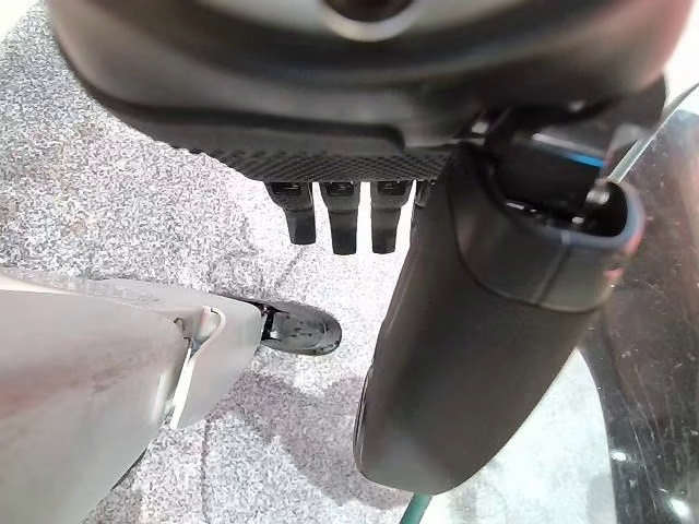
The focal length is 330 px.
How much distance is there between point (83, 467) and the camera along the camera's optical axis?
0.098 metres

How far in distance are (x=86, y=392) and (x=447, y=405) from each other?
104 millimetres

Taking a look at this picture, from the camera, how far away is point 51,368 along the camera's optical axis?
0.286 ft

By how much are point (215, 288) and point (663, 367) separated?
1.578 feet

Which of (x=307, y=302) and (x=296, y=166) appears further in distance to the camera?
(x=307, y=302)

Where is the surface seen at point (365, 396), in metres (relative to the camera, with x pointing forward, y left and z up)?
(0.087, 0.000, -0.032)

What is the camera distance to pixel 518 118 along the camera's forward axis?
2.00 inches

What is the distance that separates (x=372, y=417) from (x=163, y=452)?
0.488 m

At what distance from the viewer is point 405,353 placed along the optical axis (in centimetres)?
6.7

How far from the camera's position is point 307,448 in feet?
1.572

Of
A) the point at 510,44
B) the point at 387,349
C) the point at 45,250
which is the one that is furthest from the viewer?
the point at 45,250

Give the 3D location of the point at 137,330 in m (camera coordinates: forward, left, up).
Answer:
(0.133, 0.091, -0.022)

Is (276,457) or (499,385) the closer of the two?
(499,385)

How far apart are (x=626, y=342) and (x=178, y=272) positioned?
0.499m

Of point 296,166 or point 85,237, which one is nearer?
point 296,166

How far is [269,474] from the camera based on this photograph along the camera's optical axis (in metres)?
0.463

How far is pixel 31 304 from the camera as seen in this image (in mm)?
98

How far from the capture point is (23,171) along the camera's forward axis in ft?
1.435

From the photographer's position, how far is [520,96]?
0.049 meters

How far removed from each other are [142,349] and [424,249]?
0.125 meters

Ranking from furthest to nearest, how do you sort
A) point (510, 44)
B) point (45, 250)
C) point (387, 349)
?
point (45, 250) > point (387, 349) > point (510, 44)

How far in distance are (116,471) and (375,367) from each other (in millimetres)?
112

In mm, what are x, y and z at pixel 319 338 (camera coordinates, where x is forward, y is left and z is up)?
(485, 65, -92)
